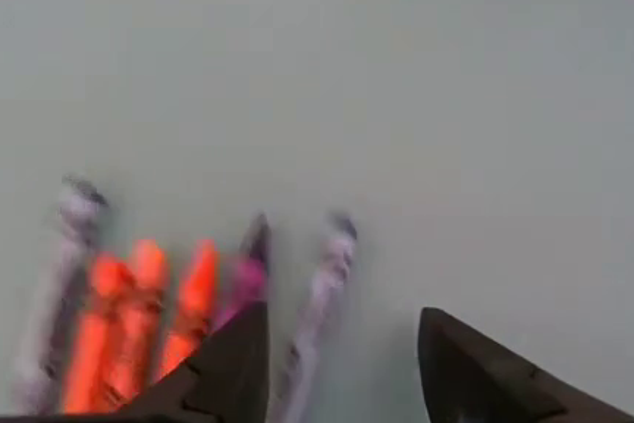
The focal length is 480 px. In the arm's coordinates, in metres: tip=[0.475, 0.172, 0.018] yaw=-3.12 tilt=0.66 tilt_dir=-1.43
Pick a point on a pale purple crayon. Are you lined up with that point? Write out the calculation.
Pale purple crayon: pixel (311, 319)
Where the gripper would land if lowered straight down: (351, 335)
Gap right in the picture ≈ -0.010 m
Gap up in the picture ≈ 0.003 m
Picture right, in the arm's axes = (cos(yaw), sin(yaw)) = (cos(-3.12), sin(-3.12)) = (-1.000, -0.022)
Picture up, in the arm's axes = (-sin(yaw), cos(yaw)) = (0.022, -1.000)
Move = gap right · picture right + gap up · picture up = -0.010 · (-1.000, -0.022) + 0.003 · (0.022, -1.000) = (0.010, -0.003) m
Target = tip + move = (0.475, 0.172) + (0.010, -0.003) = (0.485, 0.169) m
Distance to move = √(0.010² + (-0.003)²) = 0.010 m
Lined up (within 0.02 m)? 0.010 < 0.02, so yes
